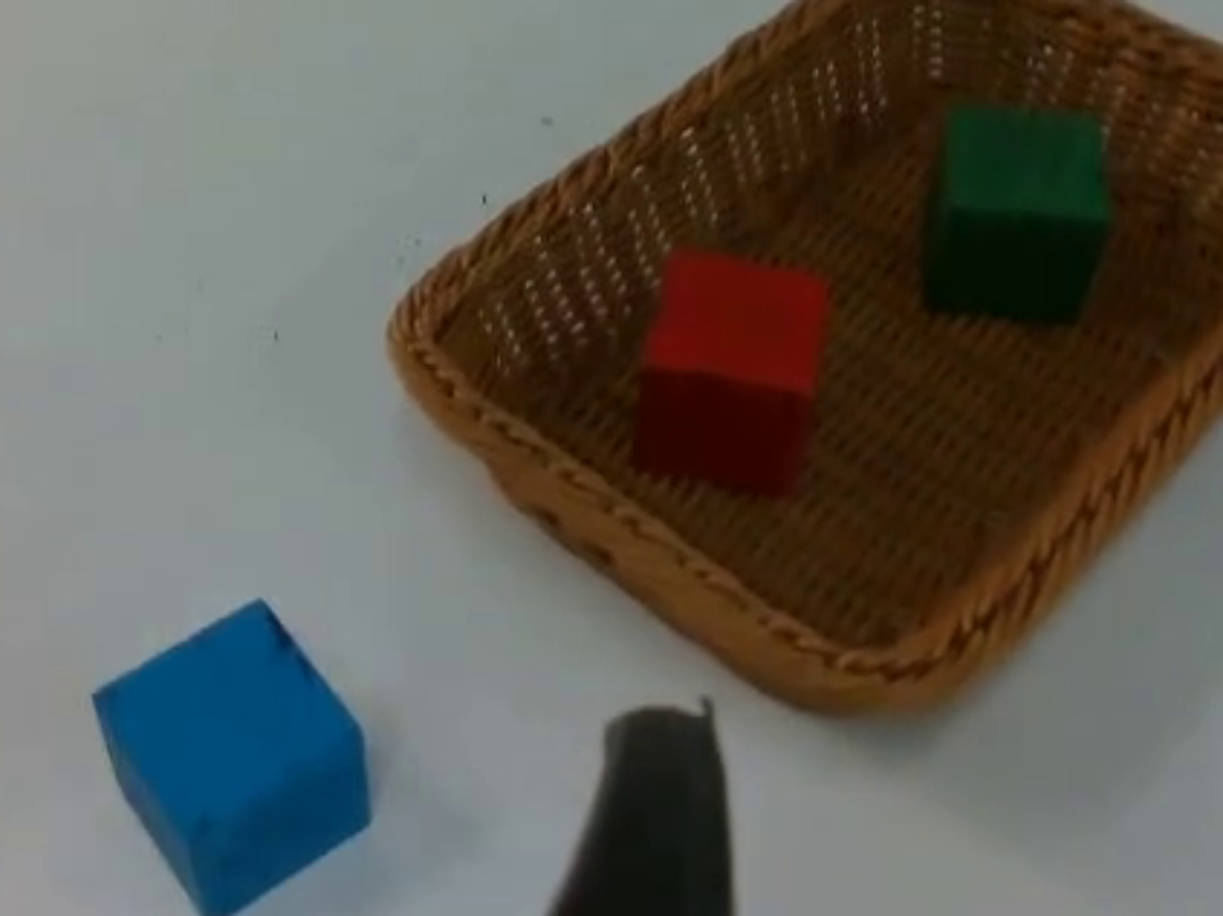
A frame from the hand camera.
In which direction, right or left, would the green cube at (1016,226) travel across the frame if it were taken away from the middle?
right
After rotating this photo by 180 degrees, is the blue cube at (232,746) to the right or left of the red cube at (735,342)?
right
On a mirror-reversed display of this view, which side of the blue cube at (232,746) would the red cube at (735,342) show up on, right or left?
left
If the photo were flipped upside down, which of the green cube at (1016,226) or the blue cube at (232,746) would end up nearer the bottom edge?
the green cube
